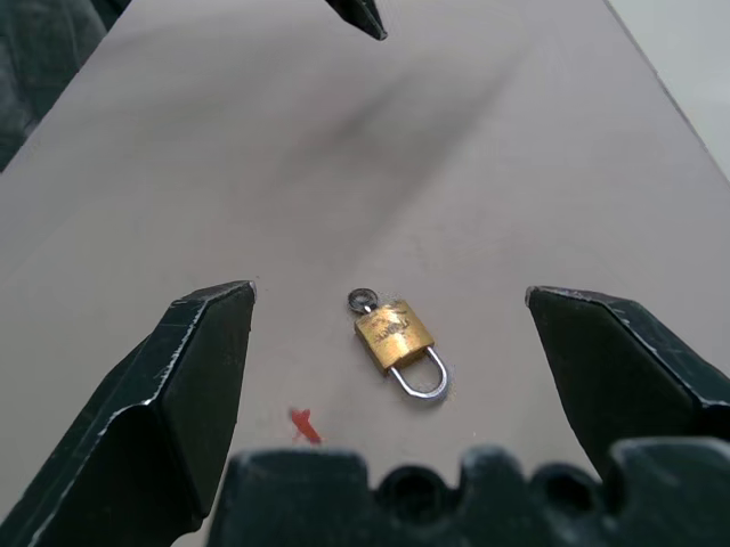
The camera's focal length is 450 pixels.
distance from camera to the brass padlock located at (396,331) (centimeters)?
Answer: 16.3 centimeters.
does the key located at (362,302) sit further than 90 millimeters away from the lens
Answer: Yes.
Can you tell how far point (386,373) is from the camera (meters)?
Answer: 0.157 meters.
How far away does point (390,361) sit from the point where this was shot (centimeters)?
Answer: 15.6 centimeters.
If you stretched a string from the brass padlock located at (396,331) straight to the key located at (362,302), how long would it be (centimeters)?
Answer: 1.9 centimeters.
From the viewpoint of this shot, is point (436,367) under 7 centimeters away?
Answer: No.
